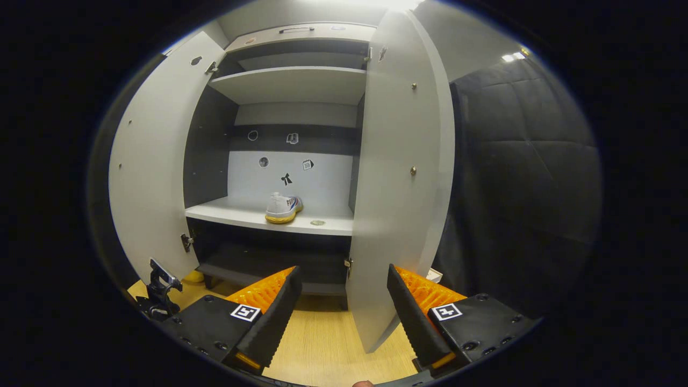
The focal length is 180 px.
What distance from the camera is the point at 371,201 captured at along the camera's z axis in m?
0.262

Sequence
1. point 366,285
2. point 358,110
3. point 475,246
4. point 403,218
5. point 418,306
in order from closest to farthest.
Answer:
point 418,306 → point 403,218 → point 366,285 → point 358,110 → point 475,246

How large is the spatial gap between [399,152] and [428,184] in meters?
0.069

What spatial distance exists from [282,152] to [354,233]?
0.438 m

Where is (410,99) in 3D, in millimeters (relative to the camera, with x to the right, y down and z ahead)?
(66, -112, 138)

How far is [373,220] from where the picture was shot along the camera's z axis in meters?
0.245

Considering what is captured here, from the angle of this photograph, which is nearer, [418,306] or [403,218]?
[418,306]

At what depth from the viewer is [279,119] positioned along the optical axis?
558mm

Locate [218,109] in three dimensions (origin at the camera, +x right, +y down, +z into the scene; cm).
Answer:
(-42.5, -33.3, 38.5)

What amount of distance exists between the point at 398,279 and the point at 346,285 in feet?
1.065

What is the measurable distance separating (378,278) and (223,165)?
2.156ft

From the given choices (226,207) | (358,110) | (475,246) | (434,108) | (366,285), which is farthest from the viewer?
(475,246)

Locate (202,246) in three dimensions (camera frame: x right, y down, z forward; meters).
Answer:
(-0.446, 0.175, 0.379)

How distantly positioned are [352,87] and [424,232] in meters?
0.507

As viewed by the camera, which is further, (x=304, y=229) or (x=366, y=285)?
(x=304, y=229)

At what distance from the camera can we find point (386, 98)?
0.665 ft

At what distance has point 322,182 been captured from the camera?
2.072ft

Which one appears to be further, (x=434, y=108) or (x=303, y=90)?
(x=303, y=90)

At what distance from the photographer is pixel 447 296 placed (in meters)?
0.077

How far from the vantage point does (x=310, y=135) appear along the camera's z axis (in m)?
0.589

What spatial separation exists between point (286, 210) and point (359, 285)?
0.239m

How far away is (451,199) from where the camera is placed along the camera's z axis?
821mm

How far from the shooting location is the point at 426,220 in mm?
118
